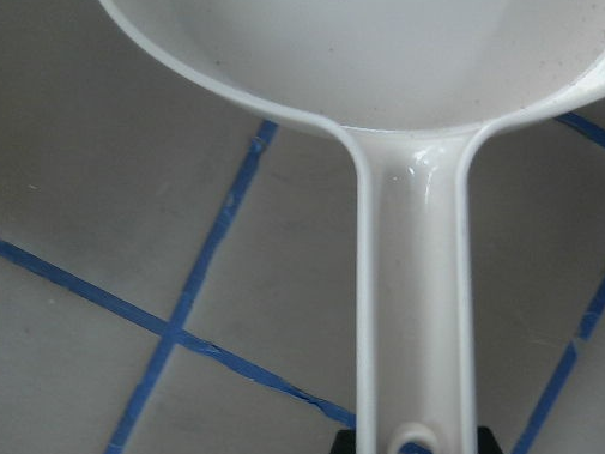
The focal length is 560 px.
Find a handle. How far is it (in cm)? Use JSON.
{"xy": [416, 336], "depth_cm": 15.7}
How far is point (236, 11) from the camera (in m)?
0.207
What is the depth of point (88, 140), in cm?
34.2
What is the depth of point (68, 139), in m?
0.342
